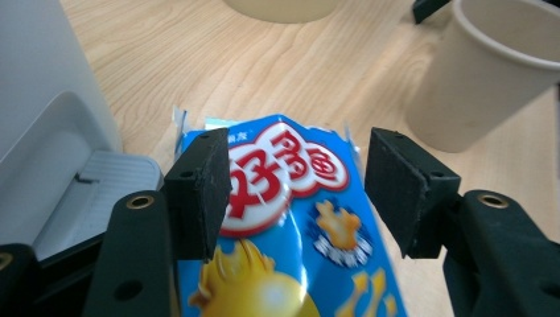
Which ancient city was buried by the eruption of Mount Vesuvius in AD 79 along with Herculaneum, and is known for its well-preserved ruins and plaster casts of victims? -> Pompeii
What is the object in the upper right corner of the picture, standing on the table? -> It is a plain, pale cup.
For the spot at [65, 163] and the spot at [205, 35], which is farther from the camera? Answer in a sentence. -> Of the spot at [65, 163] and the spot at [205, 35], the more remote from the camera is the spot at [205, 35].
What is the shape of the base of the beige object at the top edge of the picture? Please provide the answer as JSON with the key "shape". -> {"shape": "round"}
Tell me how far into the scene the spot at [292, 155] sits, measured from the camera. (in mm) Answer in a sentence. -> Looking through the camera, the spot at [292, 155] is about 130 millimetres away.
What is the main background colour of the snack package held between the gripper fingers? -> The main background colour of the package is blue.
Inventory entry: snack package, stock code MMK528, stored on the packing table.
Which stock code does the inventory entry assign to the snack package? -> MMK528
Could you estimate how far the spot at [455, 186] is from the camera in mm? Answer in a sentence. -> Along the camera's viewing axis, the spot at [455, 186] is 73 millimetres out.
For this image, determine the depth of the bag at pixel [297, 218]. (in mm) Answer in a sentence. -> From the viewpoint of this photo, the bag at pixel [297, 218] is 114 millimetres away.
